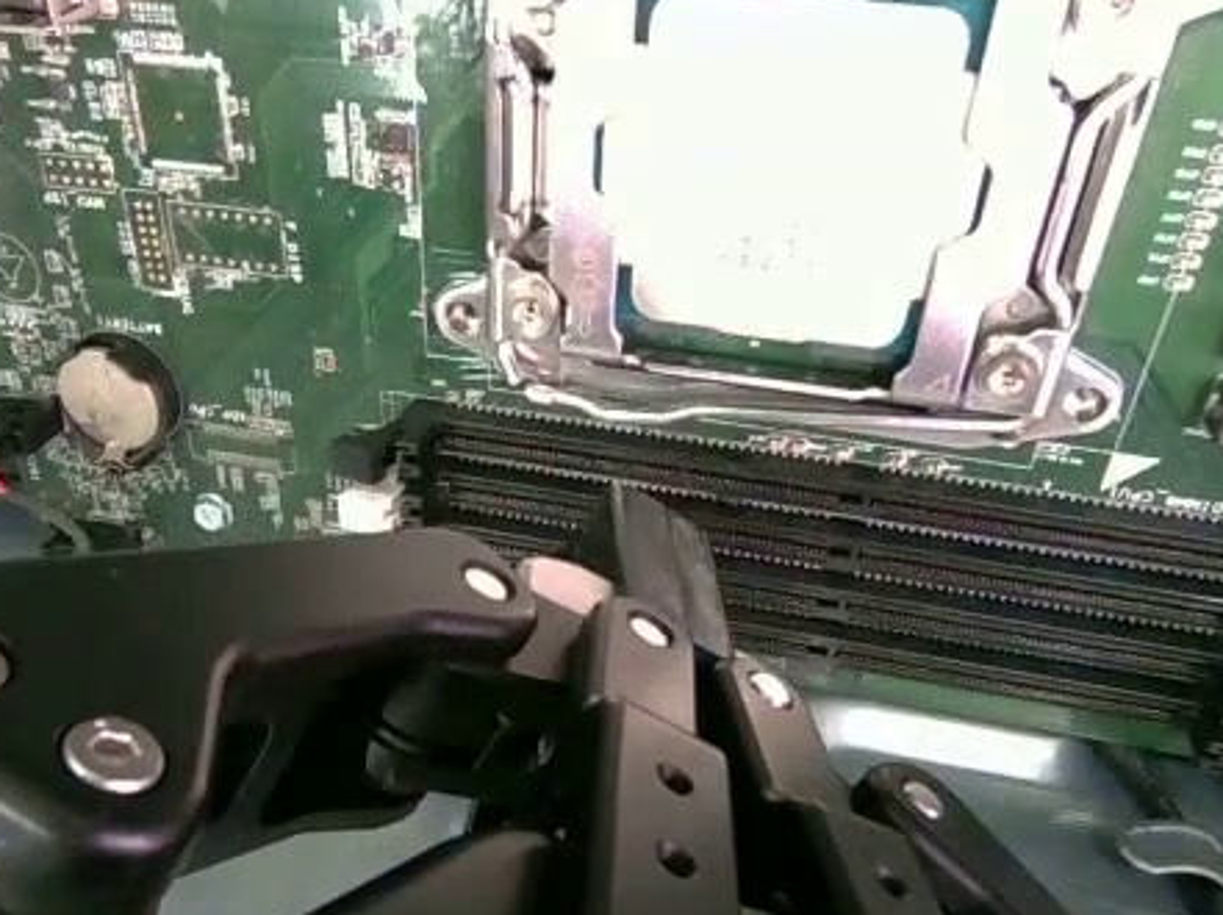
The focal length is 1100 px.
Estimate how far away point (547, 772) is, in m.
0.110
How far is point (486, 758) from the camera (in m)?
0.115
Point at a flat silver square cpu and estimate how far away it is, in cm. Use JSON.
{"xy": [783, 178], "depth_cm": 14.5}
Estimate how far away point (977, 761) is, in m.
0.196
